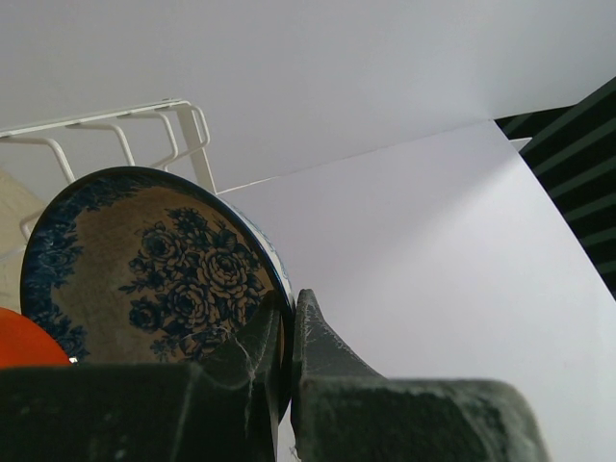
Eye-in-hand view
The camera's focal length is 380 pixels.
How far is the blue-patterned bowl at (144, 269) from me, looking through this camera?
The blue-patterned bowl at (144, 269) has a depth from the camera of 6.7 in.
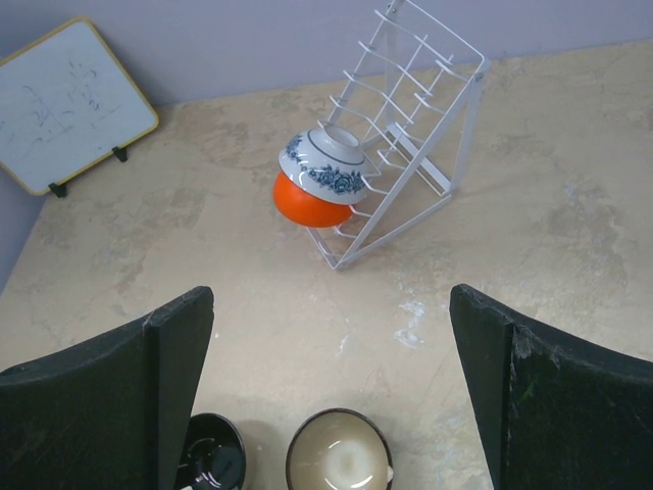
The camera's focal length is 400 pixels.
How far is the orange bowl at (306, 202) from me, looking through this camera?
The orange bowl at (306, 202) has a depth from the camera of 18.8 in.
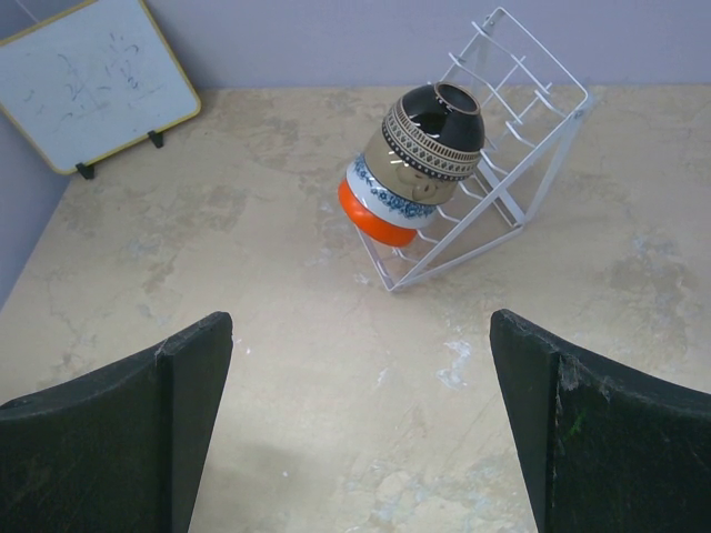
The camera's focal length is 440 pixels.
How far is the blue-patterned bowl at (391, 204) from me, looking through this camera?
The blue-patterned bowl at (391, 204) has a depth from the camera of 18.3 in.
